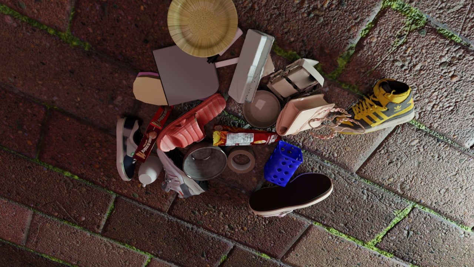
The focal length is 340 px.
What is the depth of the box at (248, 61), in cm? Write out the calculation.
Edges: (261, 32), (238, 102)
Physical span ≈ 20.6 cm
Span in pixels = √((261 − 238)² + (102 − 32)²) = 74 px
Distance = focal length × physical span / span in pixels = 340 × 20.6 / 74 = 94.6 cm
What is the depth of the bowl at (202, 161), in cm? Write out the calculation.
Edges: (183, 161), (227, 161)
Physical span ≈ 14.3 cm
Span in pixels = 227 − 183 = 44 px
Distance = focal length × physical span / span in pixels = 340 × 14.3 / 44 = 110.5 cm
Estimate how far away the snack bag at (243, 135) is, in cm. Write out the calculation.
Edges: (212, 133), (280, 139)
Physical span ≈ 20.9 cm
Span in pixels = √((280 − 212)² + (139 − 133)²) = 68 px
Distance = focal length × physical span / span in pixels = 340 × 20.9 / 68 = 104.5 cm
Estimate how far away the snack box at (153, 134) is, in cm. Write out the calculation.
Edges: (166, 105), (138, 160)
Physical span ≈ 19.0 cm
Span in pixels = √((166 − 138)² + (160 − 105)²) = 62 px
Distance = focal length × physical span / span in pixels = 340 × 19.0 / 62 = 104.2 cm
